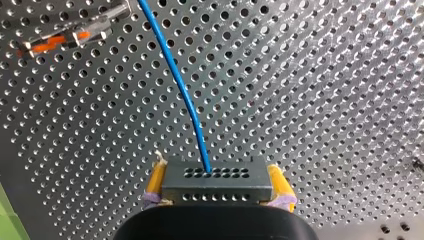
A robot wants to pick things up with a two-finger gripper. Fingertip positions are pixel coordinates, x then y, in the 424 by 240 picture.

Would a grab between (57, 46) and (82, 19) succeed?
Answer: No

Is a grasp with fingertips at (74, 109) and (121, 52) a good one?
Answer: No

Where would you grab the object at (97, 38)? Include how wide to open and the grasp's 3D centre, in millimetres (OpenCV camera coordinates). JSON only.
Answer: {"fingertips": [[61, 3], [78, 62]], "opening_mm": 34, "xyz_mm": [-84, -55, 178]}

